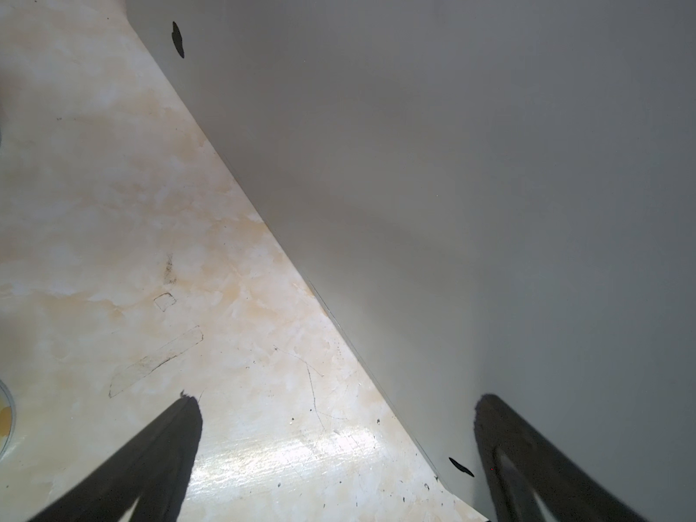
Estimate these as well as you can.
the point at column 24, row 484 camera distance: 17.9 centimeters
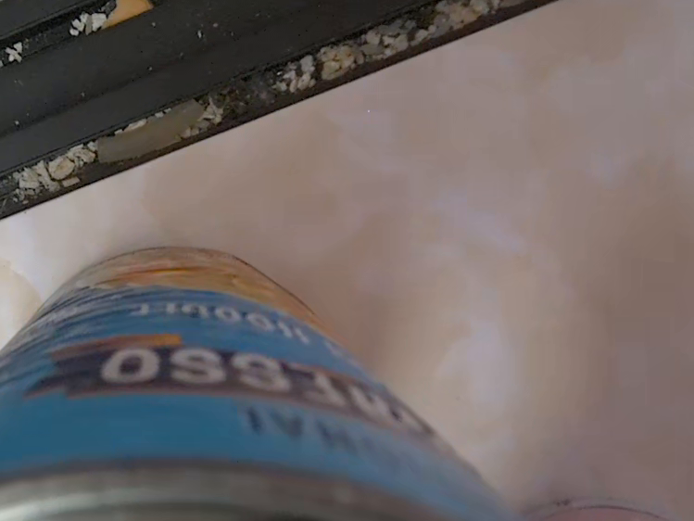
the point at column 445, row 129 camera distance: 15.4 centimeters
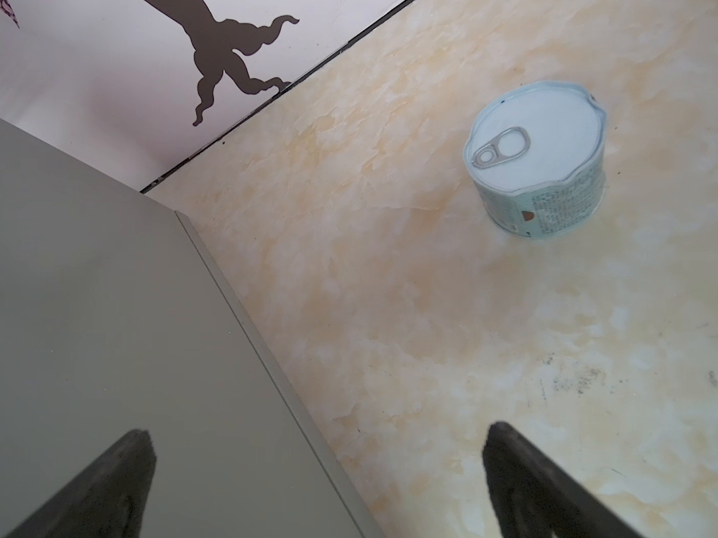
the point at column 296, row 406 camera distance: 29.8 centimeters
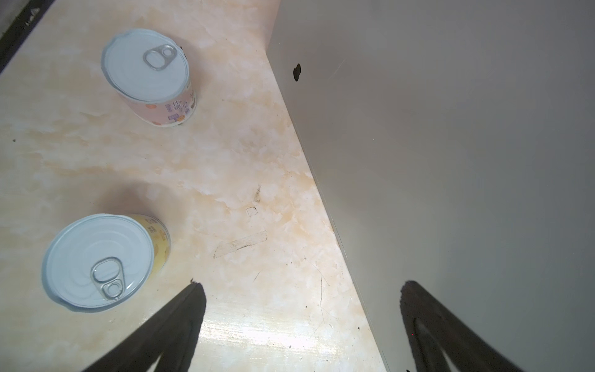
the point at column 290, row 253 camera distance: 28.9 centimeters
